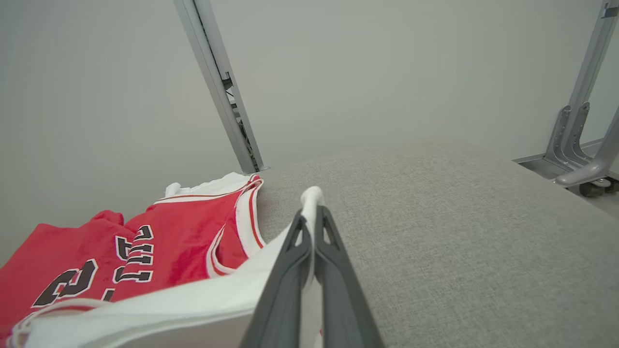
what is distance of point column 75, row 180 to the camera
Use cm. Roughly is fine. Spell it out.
Sixty-four centimetres.
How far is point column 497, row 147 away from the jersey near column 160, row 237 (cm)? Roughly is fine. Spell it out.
Ninety-four centimetres.
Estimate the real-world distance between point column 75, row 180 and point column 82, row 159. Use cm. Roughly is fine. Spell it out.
Eight centimetres.
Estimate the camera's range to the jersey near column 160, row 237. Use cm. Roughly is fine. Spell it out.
Twenty-six centimetres.
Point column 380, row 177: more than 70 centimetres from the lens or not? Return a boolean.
False
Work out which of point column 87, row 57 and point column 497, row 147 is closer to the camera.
Point column 87, row 57.
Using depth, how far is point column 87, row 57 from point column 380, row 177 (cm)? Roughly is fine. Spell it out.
Sixty-nine centimetres.
